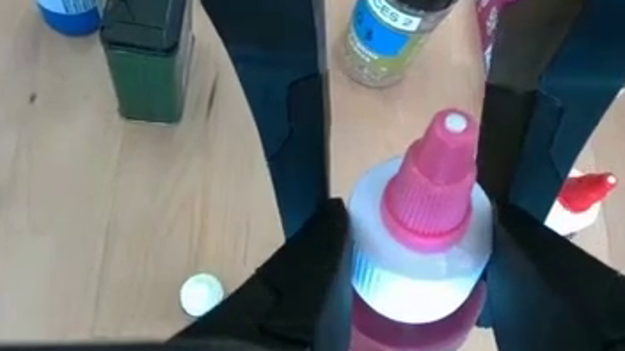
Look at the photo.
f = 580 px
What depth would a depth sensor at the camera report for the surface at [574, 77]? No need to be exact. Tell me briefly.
About 10 cm.
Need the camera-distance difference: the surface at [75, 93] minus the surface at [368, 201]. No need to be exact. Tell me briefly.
Something like 21 cm.
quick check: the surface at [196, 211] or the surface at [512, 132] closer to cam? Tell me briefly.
Going with the surface at [512, 132].
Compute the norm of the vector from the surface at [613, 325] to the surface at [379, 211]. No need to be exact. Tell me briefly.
They're about 4 cm apart.
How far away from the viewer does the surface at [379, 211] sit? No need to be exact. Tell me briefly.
Maybe 10 cm.
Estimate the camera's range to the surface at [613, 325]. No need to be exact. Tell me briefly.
Around 6 cm.
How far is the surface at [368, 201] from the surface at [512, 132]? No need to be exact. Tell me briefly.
It's about 4 cm.
